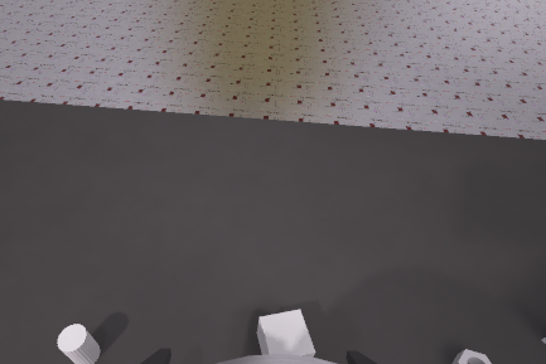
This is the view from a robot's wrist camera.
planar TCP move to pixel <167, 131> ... 8.9 centimetres to the left and 10.5 centimetres up.
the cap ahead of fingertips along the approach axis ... 3.6 centimetres.
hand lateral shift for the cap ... 9.8 centimetres to the left.
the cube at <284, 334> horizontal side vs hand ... Right.
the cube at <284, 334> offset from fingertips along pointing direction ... 4.5 centimetres.
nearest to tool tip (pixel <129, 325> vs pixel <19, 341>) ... Pixel <129, 325>.
